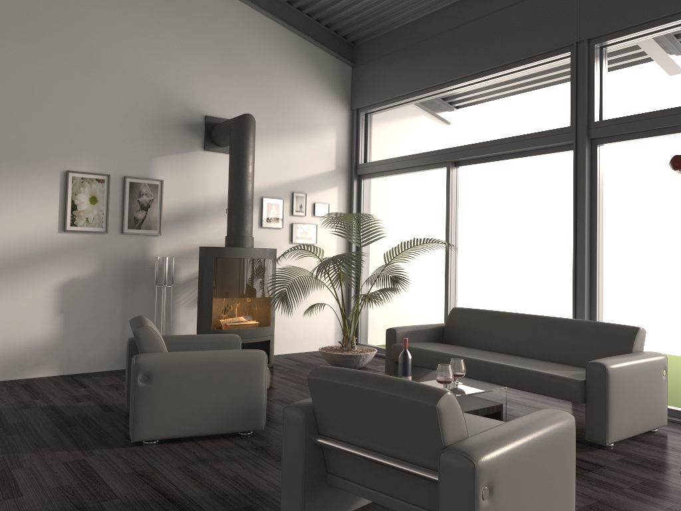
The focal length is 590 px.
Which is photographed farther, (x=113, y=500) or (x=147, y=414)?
(x=147, y=414)

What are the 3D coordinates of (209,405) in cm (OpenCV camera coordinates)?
(-82, 108, 368)

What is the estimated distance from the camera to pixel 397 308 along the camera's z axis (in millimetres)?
8084

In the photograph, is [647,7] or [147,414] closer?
[147,414]

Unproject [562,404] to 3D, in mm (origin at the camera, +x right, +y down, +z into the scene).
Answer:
(1824, 1406, 4831)

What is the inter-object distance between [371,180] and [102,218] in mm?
3493

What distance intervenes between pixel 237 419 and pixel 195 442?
0.95 ft

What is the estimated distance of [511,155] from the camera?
5.80m

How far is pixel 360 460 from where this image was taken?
2.34m

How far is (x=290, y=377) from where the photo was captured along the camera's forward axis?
18.5ft

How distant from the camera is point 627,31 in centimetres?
479

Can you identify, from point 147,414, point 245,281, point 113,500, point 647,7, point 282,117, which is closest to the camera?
point 113,500

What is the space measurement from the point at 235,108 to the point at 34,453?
4268 millimetres

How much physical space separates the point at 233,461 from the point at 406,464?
1527mm

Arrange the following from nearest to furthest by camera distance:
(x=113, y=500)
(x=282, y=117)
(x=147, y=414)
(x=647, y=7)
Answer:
(x=113, y=500) → (x=147, y=414) → (x=647, y=7) → (x=282, y=117)

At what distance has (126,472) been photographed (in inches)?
123

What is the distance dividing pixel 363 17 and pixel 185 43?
212 centimetres

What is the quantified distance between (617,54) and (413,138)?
2.79 meters

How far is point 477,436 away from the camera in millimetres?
2083

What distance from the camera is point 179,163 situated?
6.26 meters

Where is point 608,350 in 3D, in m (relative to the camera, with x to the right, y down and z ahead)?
(1.95, 0.86, 4.30)

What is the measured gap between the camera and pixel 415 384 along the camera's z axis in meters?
2.12

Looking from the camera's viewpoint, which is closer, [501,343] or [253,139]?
[501,343]
